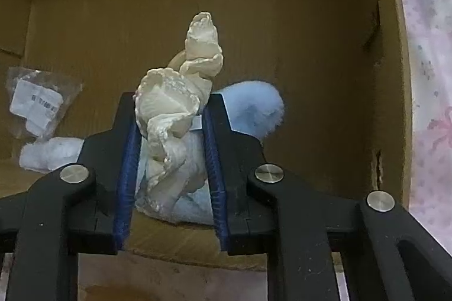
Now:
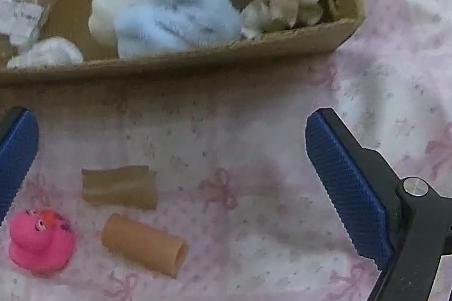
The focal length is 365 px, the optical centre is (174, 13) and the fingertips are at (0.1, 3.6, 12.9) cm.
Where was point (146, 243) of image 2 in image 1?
out of view
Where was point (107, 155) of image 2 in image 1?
[110, 271]
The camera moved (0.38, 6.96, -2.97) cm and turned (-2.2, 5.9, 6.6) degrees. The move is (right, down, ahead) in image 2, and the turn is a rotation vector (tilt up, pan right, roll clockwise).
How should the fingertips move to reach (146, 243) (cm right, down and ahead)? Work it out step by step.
Match in image 1: out of view, so can't triangulate
Depth ≈ 17.6 cm
Right of the camera ≈ -1.6 cm
Down from the camera ≈ 12.9 cm
From the fingertips = (right, down, depth) − fingertips = (-1.6, 12.9, 17.6) − (0.1, 3.6, 12.9) = (-1.7, 9.3, 4.7) cm
Is that point where the fingertips would close? no
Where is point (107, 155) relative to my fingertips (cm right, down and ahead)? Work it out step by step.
Match in image 1: (110, 271)
Lens distortion: too large to triangulate
Depth ≈ 21.6 cm
Right of the camera ≈ -4.3 cm
Down from the camera ≈ 9.0 cm
From the fingertips = (right, down, depth) − fingertips = (-4.3, 9.0, 21.6) − (0.1, 3.6, 12.9) = (-4.4, 5.4, 8.7) cm
Is that point where the fingertips would close? no
